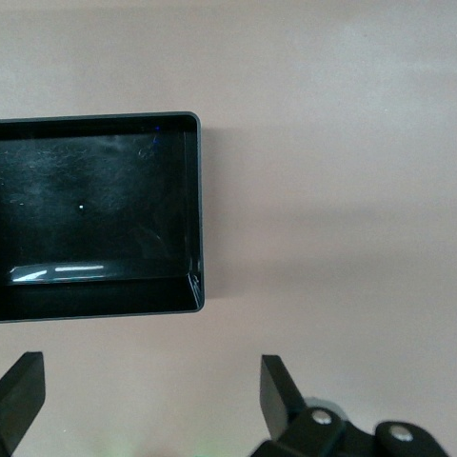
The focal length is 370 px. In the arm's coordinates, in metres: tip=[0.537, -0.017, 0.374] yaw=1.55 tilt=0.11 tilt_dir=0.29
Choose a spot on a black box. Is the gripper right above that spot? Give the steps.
Black box: at (63, 219)
Going straight down, the gripper lands at: (161, 214)
Gap right in the picture ≈ -0.142 m
Gap up in the picture ≈ -0.006 m
Picture right, in the arm's axes = (cos(yaw), sin(yaw)) = (cos(1.55), sin(1.55)) = (0.021, 1.000)
Picture up, in the arm's axes = (-sin(yaw), cos(yaw)) = (-1.000, 0.021)
Move = gap right * picture right + gap up * picture up = -0.142 * (0.021, 1.000) + (-0.006) * (-1.000, 0.021) = (0.003, -0.142) m
Goal = tip + move = (0.537, -0.017) + (0.003, -0.142) = (0.540, -0.159) m
Length of the move = sqrt(0.003^2 + (-0.142)^2) = 0.142 m
Lined up (within 0.02 m)? 0.142 >= 0.02, so no
